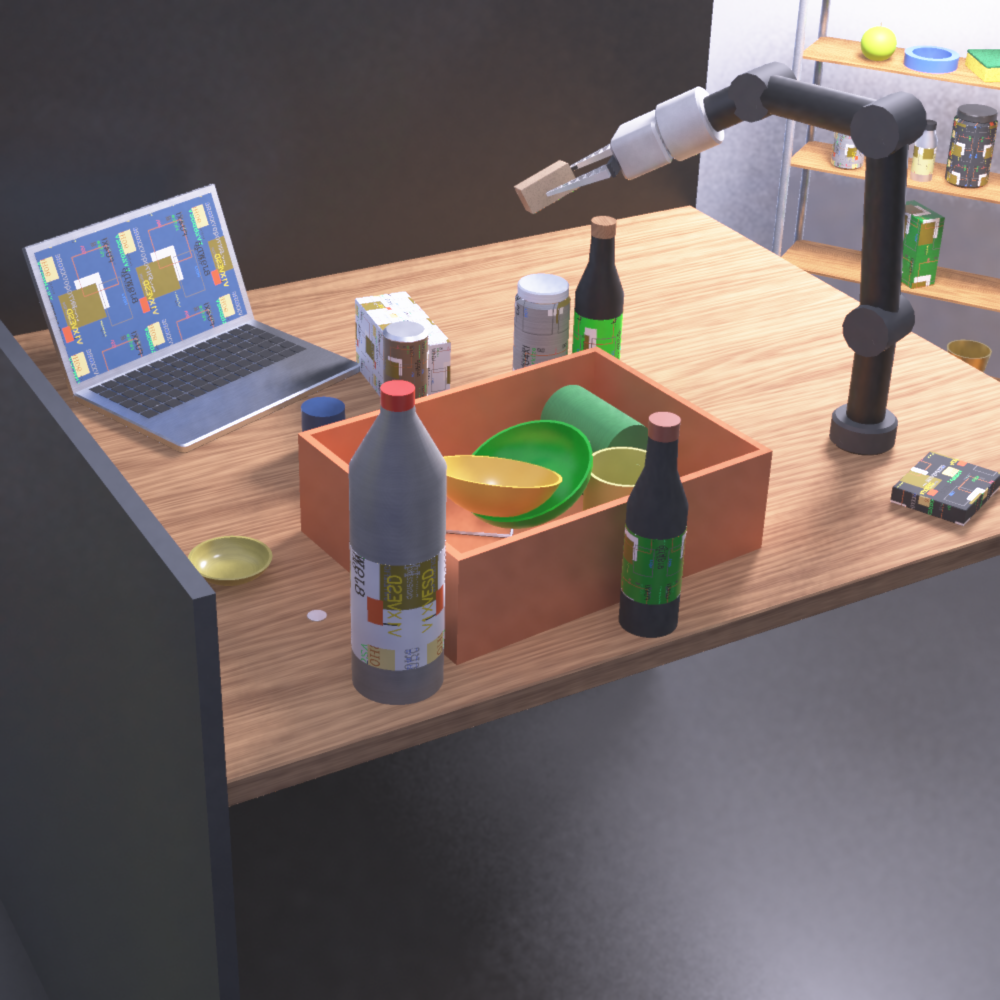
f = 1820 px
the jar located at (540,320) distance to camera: 2.20 m.
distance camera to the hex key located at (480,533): 1.97 m.
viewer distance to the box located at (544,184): 2.33 m.
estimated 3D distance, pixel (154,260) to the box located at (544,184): 0.50 m.
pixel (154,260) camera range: 2.30 m.
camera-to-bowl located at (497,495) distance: 1.79 m.
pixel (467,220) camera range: 2.66 m.
